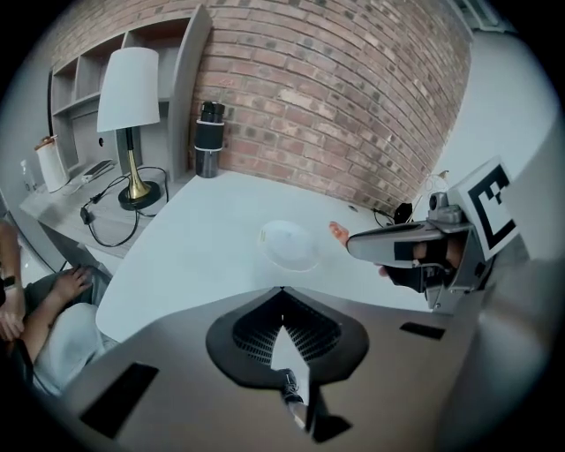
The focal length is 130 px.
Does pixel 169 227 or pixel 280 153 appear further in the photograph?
pixel 280 153

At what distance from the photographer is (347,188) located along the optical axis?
0.635 m

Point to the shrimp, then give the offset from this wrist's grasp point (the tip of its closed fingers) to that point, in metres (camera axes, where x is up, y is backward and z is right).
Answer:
(338, 232), offset (0.042, -0.053, 0.065)

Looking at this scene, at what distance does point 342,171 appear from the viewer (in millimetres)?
573

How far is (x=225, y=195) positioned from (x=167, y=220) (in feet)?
0.586

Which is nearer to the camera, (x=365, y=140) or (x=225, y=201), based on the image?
(x=225, y=201)

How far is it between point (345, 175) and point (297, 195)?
275 millimetres

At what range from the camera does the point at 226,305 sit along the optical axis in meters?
0.068

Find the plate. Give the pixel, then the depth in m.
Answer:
(288, 244), 0.301 m

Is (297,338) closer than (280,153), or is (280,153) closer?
(297,338)

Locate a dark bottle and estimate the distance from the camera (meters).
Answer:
(207, 138), 0.332 meters

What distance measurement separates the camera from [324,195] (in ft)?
2.100

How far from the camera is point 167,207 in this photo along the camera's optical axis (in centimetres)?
26.6

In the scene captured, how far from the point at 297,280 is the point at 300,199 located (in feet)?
1.155

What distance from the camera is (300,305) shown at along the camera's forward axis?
0.248 feet

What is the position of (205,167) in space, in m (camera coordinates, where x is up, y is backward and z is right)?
(0.193, -0.397, -0.258)

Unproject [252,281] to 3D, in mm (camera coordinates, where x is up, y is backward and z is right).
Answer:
(-96, -212, -48)

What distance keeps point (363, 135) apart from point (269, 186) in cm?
47.1

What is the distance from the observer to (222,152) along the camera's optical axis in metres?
0.472

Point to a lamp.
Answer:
(127, 114)

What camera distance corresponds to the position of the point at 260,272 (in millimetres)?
230
